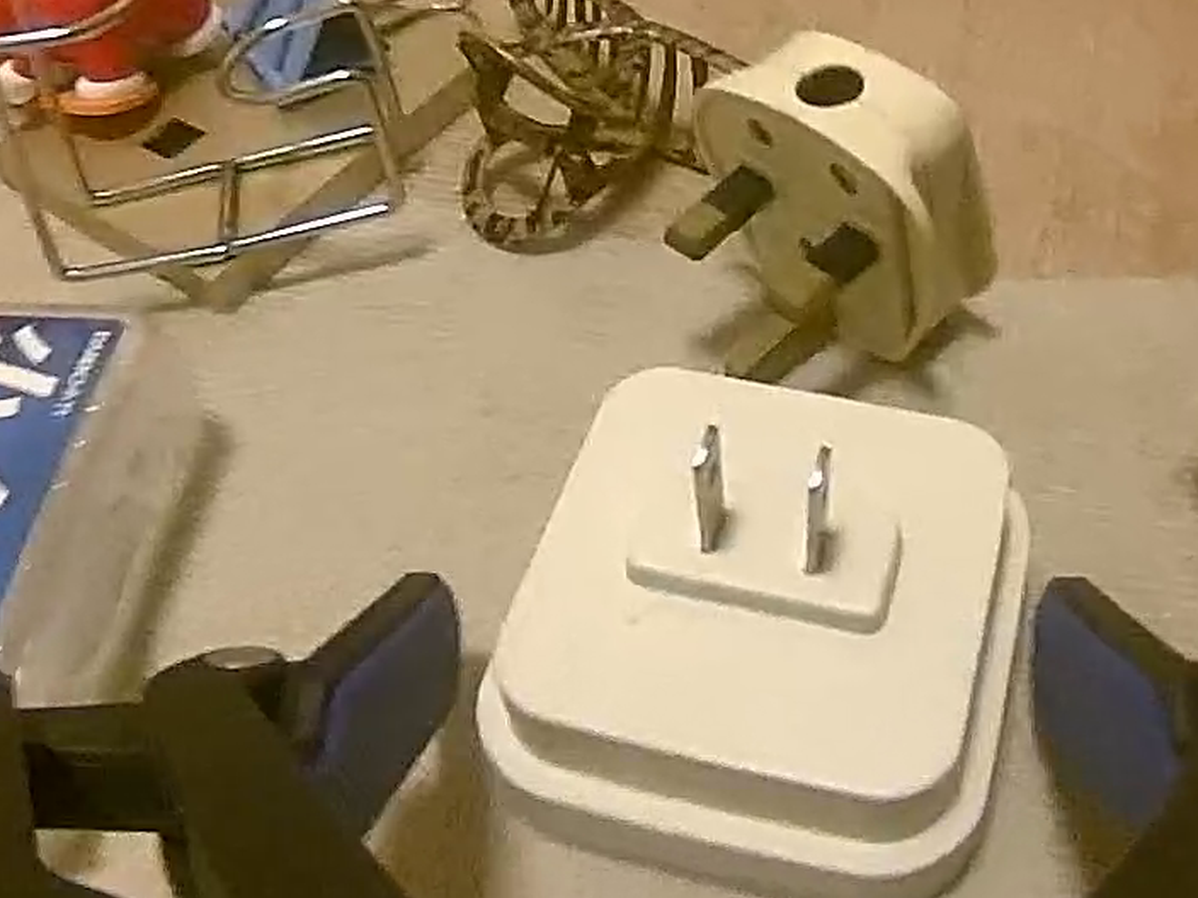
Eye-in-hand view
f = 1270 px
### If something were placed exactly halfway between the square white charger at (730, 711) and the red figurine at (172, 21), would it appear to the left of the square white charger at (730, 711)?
yes

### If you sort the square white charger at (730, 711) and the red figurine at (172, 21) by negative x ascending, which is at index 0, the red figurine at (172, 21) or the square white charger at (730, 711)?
the square white charger

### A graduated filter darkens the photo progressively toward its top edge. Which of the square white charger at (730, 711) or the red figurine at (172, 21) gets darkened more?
the red figurine

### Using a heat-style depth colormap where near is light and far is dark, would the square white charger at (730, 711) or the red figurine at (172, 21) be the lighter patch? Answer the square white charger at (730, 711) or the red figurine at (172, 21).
the square white charger

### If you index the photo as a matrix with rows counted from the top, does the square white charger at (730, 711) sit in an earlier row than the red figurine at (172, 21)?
no

